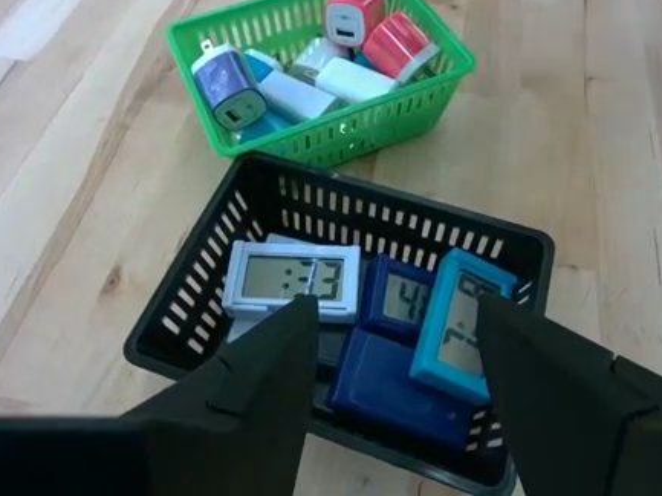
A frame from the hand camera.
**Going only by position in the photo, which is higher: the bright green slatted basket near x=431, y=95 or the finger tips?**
In the photo, the bright green slatted basket near x=431, y=95 appears higher than the finger tips.

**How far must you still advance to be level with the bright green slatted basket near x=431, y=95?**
It's 196 mm.

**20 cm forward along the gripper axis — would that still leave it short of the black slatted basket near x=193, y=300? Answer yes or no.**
no

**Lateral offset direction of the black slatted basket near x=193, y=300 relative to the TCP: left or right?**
Left, as far as I can tell.

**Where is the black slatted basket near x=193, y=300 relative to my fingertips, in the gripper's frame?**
You'd move 84 mm to the left, 53 mm down and 101 mm forward.

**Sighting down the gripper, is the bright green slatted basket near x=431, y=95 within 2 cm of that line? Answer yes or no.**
no

